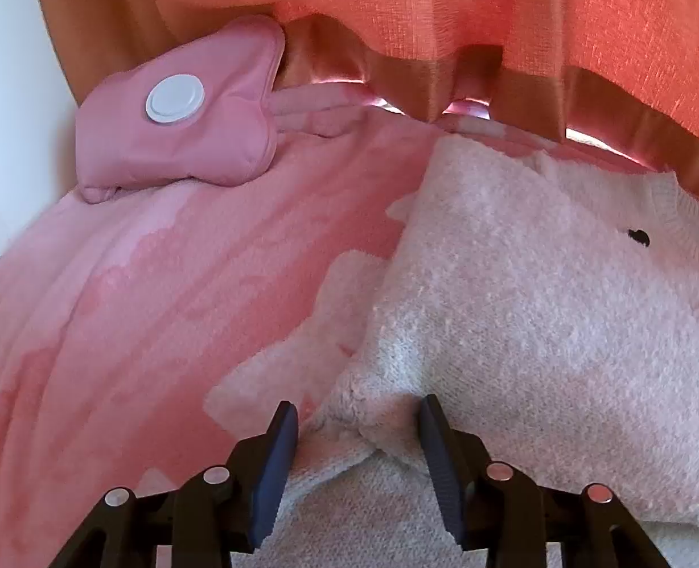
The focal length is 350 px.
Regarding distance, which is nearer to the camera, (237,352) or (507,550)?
(507,550)

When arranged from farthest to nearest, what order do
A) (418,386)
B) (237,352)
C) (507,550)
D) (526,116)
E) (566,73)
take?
(526,116), (566,73), (237,352), (418,386), (507,550)

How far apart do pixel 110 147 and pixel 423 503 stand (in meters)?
0.323

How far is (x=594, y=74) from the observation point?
0.187 metres

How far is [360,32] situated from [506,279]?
0.671 feet

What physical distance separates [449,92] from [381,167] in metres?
0.099

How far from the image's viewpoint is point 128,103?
21.9cm

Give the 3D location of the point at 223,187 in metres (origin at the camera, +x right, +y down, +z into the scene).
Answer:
(-0.092, -0.072, 0.238)

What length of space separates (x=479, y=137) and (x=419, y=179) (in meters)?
0.079

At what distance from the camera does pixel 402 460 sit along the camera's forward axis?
0.322 feet

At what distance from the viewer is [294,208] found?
0.708 feet

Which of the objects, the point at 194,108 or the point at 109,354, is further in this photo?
the point at 194,108

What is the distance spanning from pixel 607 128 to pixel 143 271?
37.8 centimetres

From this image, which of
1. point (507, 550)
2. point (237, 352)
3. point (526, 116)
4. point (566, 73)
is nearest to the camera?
point (507, 550)

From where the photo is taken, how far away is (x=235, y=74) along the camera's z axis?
219 millimetres

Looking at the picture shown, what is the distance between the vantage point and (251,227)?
0.208m

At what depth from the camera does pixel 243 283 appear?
180 millimetres

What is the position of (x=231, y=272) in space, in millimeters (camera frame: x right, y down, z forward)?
(-65, -7, 185)

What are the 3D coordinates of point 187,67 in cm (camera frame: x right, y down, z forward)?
(-12.6, -17.3, 21.5)

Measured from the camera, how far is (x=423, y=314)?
0.121m

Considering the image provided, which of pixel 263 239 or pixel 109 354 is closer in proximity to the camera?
pixel 109 354

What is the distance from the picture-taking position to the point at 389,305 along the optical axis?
0.412 ft

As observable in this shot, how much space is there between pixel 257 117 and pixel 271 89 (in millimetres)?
28
